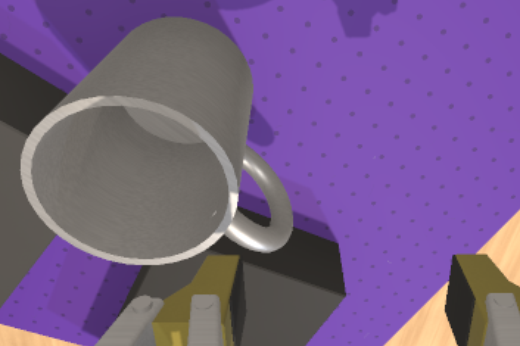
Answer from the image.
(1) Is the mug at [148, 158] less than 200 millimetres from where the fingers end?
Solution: Yes.
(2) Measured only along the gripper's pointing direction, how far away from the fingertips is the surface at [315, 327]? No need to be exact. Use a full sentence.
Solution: In the pointing direction, the distance still to close between the jaws and the surface at [315, 327] is 8 centimetres.
